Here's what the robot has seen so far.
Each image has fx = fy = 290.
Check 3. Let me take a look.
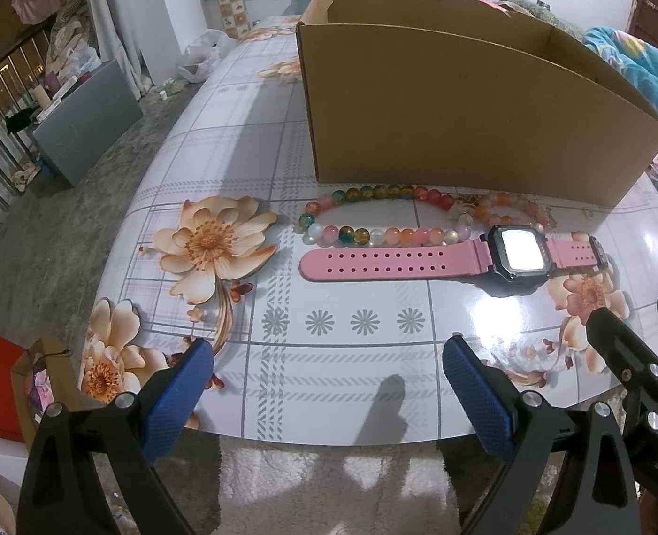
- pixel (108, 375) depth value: 0.143 meters
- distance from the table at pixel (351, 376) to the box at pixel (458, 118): 0.157 meters
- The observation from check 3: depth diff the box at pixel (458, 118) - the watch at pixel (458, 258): -0.024 meters
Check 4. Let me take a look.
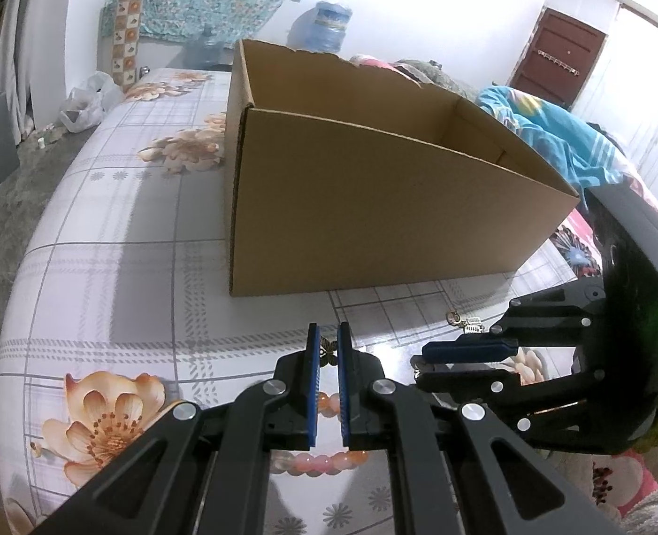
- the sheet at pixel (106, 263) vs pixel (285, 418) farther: The sheet at pixel (106, 263)
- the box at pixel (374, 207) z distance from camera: 0.133 meters
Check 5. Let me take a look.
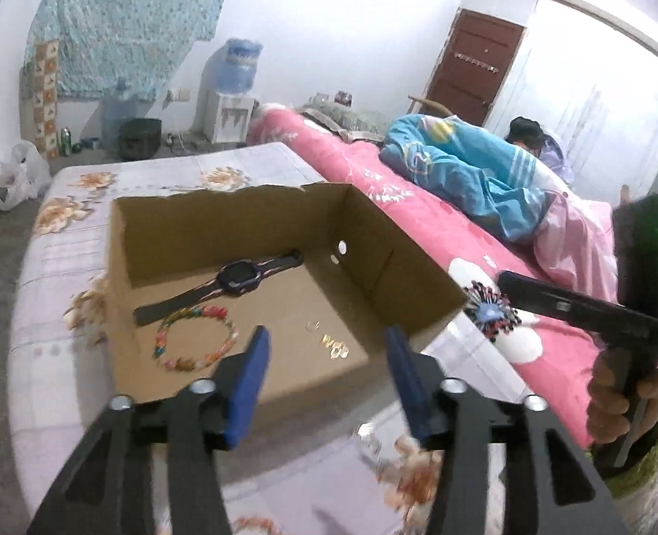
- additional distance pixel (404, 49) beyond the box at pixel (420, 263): 1.850 meters
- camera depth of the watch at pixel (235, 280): 0.321 meters
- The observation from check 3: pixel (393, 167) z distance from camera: 0.184 meters
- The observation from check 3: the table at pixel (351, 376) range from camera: 0.139 meters
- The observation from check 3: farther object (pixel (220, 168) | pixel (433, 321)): Pixel (220, 168)
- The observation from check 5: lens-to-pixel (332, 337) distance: 0.321 meters
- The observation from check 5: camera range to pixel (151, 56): 1.207 meters
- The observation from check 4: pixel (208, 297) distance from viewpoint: 0.161 meters
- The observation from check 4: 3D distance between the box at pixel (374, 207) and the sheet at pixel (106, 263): 0.170 meters
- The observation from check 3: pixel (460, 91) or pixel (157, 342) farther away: Pixel (157, 342)
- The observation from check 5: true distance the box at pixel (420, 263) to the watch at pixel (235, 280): 0.210 meters
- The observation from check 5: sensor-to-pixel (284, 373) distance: 0.270 meters
